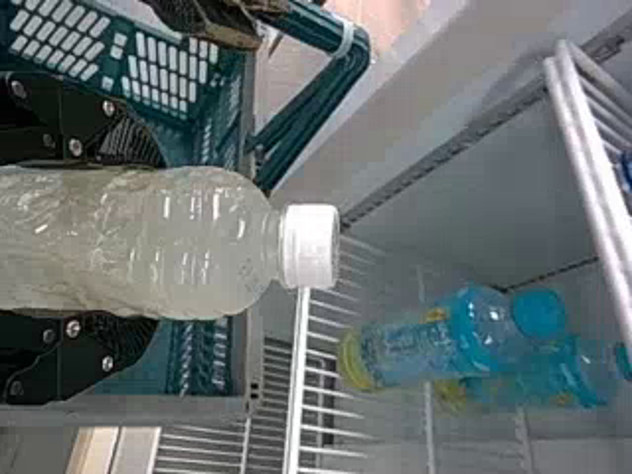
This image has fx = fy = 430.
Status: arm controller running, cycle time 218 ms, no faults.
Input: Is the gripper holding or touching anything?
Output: Yes, it is holding a cloudy plastic bottle with a white cap.
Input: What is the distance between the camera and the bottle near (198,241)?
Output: approximately 140 mm
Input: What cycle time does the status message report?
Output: The reported cycle time is 218 ms.
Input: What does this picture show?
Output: A cloudy plastic bottle with a white cap is held beside white wire shelves where blue bottles are lying, with a teal plastic basket behind it.
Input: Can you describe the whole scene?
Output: A gripper with black fingers holds a cloudy, pale bottle with a white cap in front of a teal plastic basket. To the right is a white space with wire shelves, which looks like the inside of a fridge or display case. Blue bottles with some yellow on them rest on the wire shelf.
